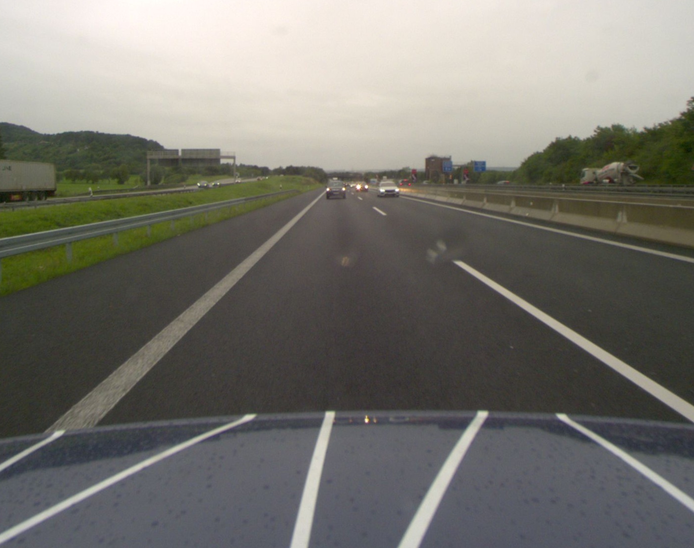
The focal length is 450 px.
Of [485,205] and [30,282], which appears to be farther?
[485,205]

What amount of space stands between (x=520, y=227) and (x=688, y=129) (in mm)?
65026

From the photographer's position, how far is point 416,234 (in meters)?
13.6

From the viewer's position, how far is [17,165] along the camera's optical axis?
35879 mm

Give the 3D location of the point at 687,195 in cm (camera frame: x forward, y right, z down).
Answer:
(2942, 2186, -517)

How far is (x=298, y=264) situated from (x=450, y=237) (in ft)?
17.6

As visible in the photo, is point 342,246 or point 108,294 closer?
point 108,294

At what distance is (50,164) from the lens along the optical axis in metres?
40.9

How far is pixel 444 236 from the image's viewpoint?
43.0ft

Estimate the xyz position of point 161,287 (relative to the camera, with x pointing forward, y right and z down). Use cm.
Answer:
(754, -308, 20)

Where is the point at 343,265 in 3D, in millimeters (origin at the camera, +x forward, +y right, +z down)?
(9113, -84, -210)

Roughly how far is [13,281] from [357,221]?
1206 cm

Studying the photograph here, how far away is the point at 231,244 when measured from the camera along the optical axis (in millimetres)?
12596

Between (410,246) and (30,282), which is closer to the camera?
(30,282)

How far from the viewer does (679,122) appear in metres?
73.6

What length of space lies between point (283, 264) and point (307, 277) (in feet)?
5.04

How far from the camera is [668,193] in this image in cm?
3372

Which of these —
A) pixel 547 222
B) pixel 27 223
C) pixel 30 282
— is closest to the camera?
pixel 30 282

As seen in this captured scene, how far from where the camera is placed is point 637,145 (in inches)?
3074

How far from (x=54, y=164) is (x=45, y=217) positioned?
34.1 metres

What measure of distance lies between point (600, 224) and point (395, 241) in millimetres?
5574

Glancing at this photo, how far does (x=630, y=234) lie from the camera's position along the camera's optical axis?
1111cm

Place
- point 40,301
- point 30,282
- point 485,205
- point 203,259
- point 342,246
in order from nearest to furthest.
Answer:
point 40,301, point 30,282, point 203,259, point 342,246, point 485,205
